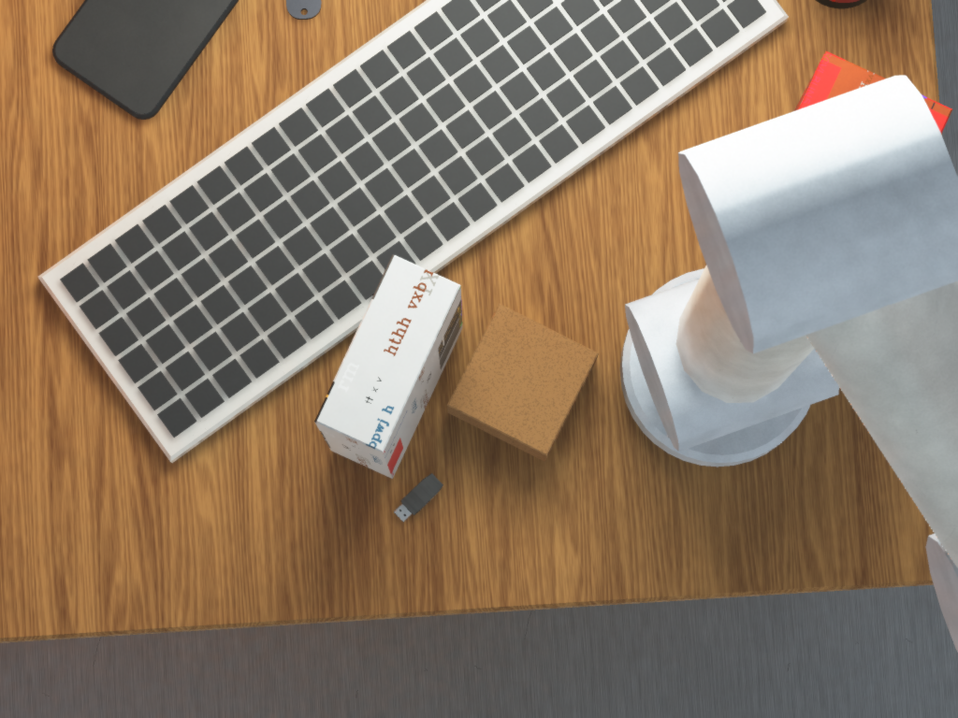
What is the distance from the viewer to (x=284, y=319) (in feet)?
5.62

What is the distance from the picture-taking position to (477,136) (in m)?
1.72

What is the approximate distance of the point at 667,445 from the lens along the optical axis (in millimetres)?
1688

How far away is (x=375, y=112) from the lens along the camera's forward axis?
1724mm

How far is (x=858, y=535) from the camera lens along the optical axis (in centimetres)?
171.4

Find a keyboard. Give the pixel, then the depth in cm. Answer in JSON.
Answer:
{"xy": [371, 188], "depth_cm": 171.9}

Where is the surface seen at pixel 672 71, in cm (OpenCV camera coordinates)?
(11.0, -16.4, 172.7)

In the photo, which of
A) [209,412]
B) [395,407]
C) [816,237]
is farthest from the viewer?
[209,412]

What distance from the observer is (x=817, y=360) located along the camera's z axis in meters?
1.59

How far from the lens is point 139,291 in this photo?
1712 mm

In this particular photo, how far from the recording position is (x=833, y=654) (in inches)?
102.64

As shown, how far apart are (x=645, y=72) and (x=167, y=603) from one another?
405 millimetres

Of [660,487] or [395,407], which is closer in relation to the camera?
[395,407]

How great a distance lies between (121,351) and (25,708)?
962 mm

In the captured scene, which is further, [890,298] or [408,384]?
[408,384]

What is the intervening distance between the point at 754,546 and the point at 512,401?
0.537 ft

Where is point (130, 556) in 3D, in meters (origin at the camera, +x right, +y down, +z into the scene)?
(-0.197, 0.112, 1.712)

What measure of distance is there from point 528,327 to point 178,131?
237mm
